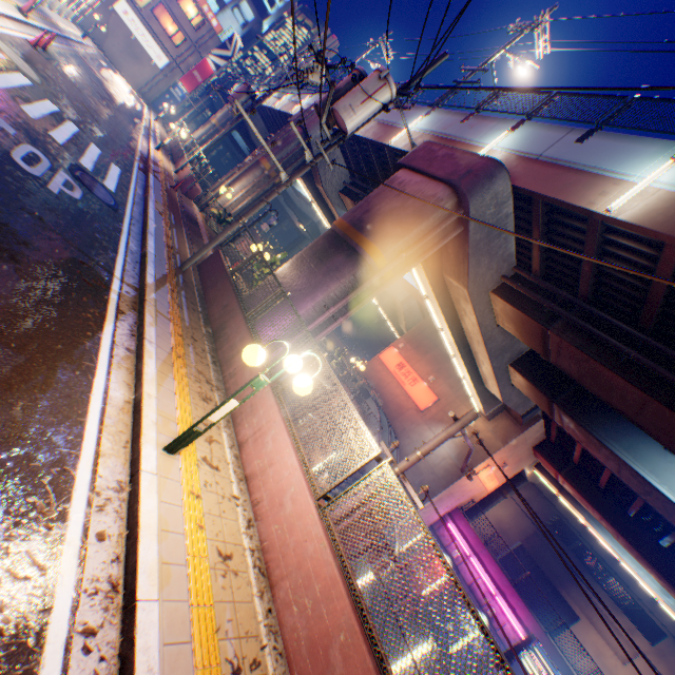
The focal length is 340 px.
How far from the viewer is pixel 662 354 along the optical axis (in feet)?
28.8

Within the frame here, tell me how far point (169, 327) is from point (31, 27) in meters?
19.1

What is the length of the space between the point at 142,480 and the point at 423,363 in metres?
25.3

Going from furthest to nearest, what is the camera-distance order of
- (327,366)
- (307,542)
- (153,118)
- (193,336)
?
1. (153,118)
2. (193,336)
3. (327,366)
4. (307,542)

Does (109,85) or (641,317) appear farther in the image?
(109,85)

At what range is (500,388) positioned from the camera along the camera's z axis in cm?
1730

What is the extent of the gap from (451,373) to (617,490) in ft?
37.8

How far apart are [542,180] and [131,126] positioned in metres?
23.8

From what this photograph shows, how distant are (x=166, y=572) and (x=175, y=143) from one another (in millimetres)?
36341

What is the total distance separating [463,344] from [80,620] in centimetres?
1586

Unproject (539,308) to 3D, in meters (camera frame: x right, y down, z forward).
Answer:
(6.67, -0.96, 11.14)

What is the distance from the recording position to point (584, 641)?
31.6 m

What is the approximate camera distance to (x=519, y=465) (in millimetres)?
25016

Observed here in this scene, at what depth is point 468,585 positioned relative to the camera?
70.8ft

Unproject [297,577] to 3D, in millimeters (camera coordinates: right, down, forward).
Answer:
(-515, 3121, 4391)

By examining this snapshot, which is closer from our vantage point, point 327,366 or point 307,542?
point 307,542

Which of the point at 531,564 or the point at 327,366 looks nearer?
the point at 327,366

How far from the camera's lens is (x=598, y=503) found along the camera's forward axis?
2031 cm

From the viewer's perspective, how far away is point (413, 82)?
9805mm

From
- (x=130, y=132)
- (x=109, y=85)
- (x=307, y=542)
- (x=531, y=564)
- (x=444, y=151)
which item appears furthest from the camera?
(x=531, y=564)

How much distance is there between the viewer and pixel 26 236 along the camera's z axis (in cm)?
539

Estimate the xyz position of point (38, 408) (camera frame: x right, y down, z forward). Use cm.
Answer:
(-324, 77, 366)

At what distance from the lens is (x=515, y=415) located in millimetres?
21453
